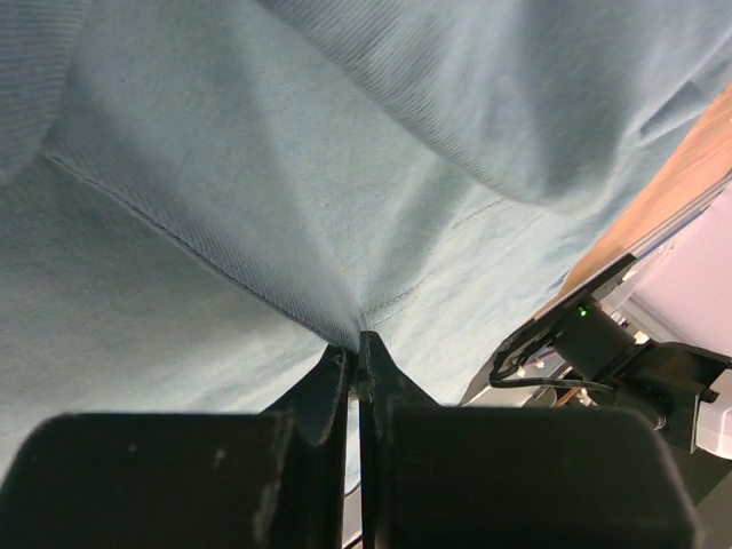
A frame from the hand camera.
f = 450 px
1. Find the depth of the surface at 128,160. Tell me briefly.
Relative to the camera, the surface at 128,160 sits at a depth of 80 millimetres.
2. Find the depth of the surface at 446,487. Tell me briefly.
Relative to the camera, the surface at 446,487 sits at a depth of 30 millimetres.
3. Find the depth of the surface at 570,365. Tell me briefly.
Relative to the camera, the surface at 570,365 sits at a depth of 450 millimetres.
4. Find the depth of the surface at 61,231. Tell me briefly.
Relative to the camera, the surface at 61,231 sits at a depth of 81 millimetres.
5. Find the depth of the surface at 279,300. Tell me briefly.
Relative to the camera, the surface at 279,300 sits at a depth of 128 millimetres.
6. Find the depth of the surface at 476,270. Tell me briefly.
Relative to the camera, the surface at 476,270 sits at a depth of 224 millimetres.
